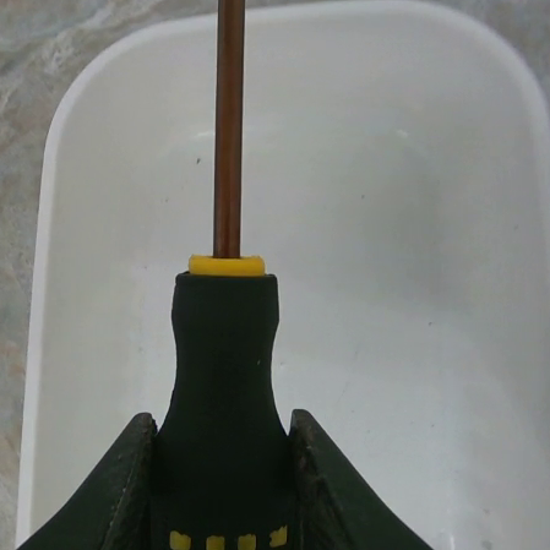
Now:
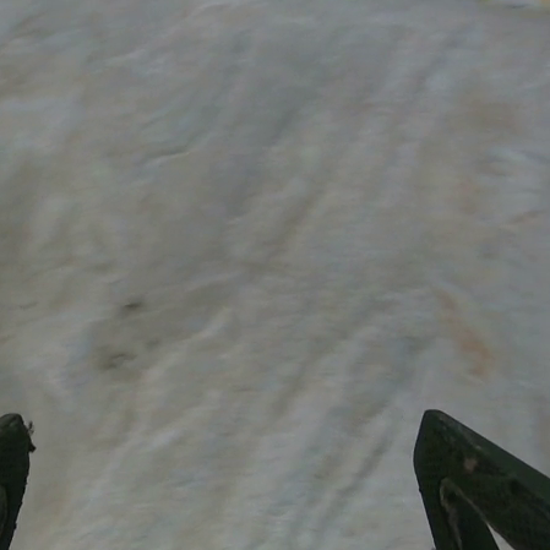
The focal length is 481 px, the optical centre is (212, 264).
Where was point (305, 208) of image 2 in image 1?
out of view
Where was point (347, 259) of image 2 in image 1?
out of view
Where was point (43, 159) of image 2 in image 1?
[523, 14]
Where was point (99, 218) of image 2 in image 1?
out of view
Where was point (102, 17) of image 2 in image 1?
out of view
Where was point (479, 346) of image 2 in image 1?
out of view
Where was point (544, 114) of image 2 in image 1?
out of view
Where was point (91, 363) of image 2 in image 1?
out of view
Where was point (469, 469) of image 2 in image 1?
on the gripper
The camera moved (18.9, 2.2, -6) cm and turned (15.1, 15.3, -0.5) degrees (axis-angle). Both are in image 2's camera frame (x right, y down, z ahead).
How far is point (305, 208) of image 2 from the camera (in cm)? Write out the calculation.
Match in image 1: out of view, so can't triangulate
Estimated depth ≈ 31.9 cm
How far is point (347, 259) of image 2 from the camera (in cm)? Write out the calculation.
Match in image 1: out of view, so can't triangulate
Estimated depth ≈ 30.6 cm
